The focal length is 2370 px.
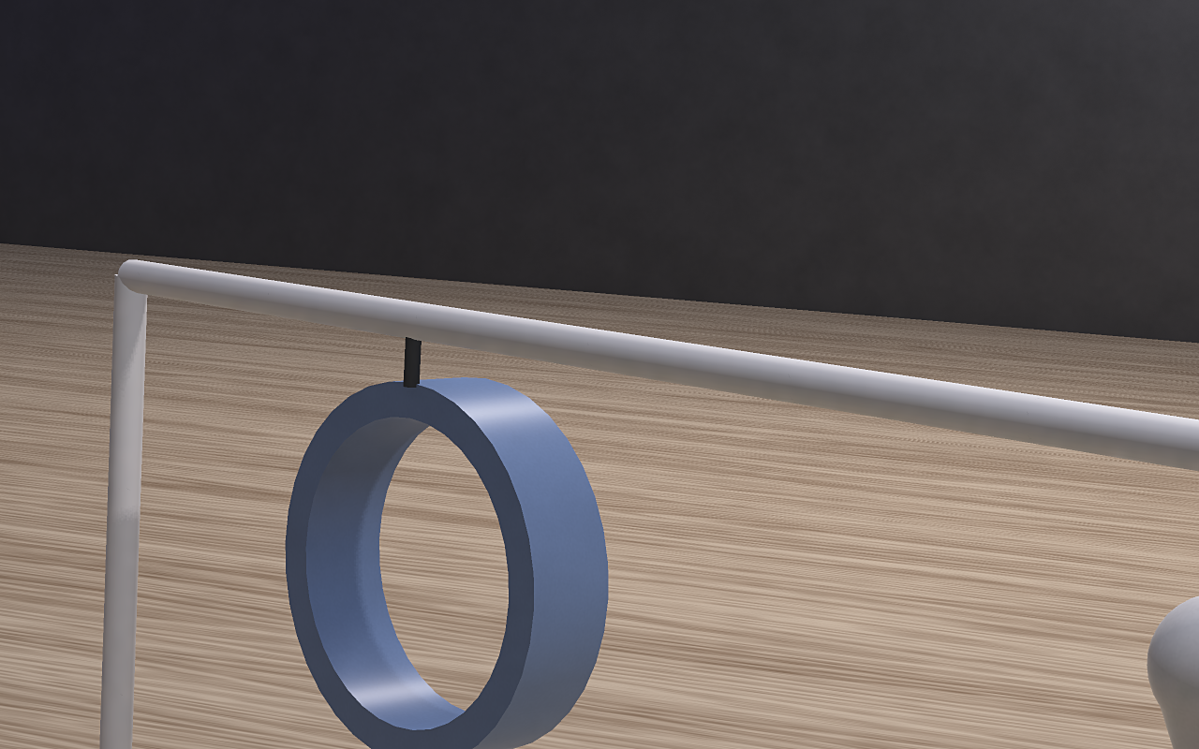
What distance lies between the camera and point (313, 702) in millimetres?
1092

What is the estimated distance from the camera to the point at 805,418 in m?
2.214

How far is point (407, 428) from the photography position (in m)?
0.597

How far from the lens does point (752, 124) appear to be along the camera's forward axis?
345.3cm

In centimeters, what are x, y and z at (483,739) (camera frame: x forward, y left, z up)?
(55.6, 2.7, -8.5)

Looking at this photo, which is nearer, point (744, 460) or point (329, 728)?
point (329, 728)

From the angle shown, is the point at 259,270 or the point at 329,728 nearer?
the point at 329,728

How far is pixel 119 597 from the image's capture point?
65.7 cm

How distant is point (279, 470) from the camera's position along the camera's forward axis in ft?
5.736

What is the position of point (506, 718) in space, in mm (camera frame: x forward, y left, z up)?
(553, 22, -80)

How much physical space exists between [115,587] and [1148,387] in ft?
7.021

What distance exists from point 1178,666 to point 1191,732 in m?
0.013

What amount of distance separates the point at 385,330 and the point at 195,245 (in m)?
3.266

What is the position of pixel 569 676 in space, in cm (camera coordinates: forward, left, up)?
(55.8, 0.7, -7.1)

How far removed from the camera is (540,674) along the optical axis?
0.550 metres

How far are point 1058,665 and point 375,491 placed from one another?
2.360 ft

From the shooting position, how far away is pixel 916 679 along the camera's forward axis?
1.204 metres

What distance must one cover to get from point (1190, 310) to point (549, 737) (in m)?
2.378

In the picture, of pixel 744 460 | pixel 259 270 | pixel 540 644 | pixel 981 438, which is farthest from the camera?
pixel 259 270

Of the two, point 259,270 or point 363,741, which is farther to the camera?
point 259,270

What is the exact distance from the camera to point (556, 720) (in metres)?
0.570

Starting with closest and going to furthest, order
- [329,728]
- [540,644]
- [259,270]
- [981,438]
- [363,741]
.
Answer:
[540,644]
[363,741]
[329,728]
[981,438]
[259,270]

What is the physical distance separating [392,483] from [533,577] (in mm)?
1185
